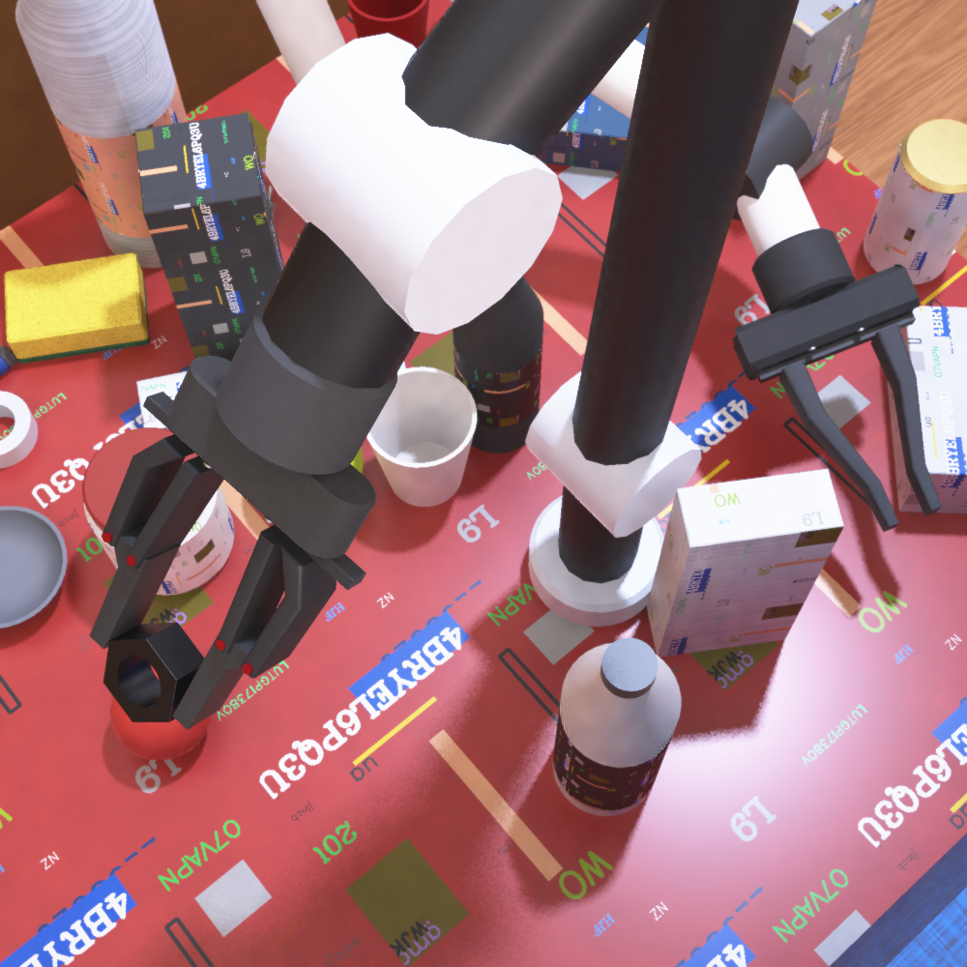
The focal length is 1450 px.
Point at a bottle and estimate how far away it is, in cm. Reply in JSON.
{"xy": [503, 367], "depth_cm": 94.8}
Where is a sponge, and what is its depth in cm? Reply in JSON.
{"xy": [75, 307], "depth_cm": 107.7}
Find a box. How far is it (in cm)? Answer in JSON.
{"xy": [210, 225], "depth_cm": 94.1}
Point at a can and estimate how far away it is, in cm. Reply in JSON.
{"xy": [922, 202], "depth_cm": 102.9}
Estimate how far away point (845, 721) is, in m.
0.968
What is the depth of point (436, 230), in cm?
46.1
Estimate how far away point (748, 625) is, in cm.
95.4
